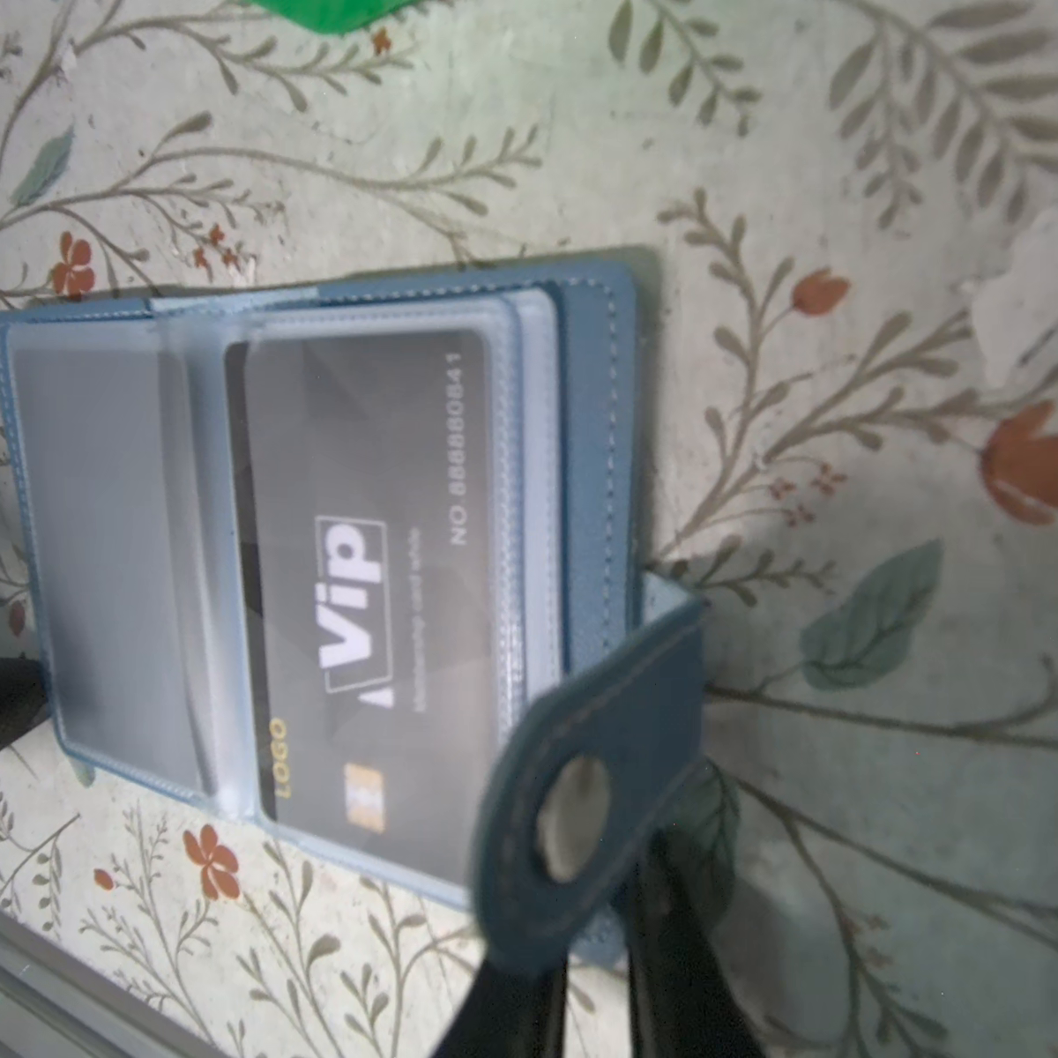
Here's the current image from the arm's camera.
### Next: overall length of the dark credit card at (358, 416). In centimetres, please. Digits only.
8.6

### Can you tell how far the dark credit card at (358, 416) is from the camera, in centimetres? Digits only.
9.5

